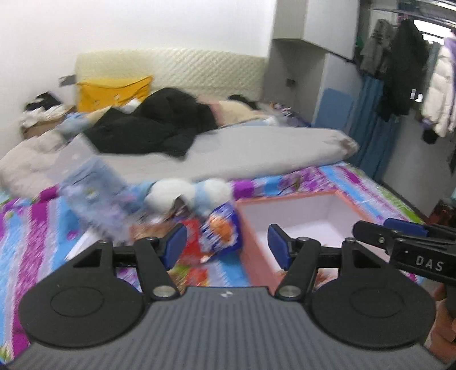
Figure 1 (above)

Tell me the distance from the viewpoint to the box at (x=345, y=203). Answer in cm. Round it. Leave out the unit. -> 55
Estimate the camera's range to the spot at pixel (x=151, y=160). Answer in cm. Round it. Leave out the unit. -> 75
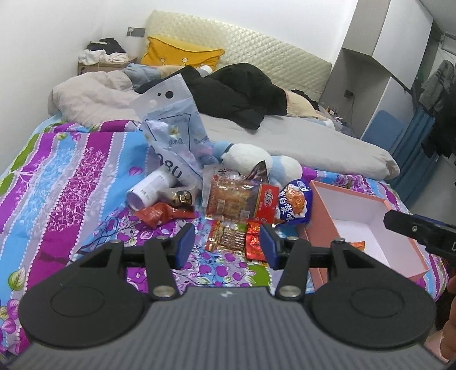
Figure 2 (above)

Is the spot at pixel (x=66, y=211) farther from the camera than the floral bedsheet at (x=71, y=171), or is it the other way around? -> floral bedsheet at (x=71, y=171)
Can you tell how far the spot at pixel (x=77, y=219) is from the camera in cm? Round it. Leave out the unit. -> 33
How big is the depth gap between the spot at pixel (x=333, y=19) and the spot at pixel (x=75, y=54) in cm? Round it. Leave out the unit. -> 42
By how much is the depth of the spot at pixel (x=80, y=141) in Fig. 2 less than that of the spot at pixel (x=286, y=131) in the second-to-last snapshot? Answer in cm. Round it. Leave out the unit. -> 62
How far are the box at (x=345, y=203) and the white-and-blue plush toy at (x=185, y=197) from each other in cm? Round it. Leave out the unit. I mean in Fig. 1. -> 45
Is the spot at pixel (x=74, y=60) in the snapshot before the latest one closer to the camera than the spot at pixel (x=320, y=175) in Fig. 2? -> No.
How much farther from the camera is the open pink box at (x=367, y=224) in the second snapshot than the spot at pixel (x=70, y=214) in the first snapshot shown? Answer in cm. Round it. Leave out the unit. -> 15
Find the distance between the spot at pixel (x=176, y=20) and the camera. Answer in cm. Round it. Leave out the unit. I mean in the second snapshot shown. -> 140
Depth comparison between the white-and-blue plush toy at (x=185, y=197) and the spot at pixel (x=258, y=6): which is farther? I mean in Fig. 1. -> spot at pixel (x=258, y=6)
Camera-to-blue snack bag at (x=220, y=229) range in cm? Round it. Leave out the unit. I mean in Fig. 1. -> 46
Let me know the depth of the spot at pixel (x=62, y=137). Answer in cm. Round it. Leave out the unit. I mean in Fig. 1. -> 77
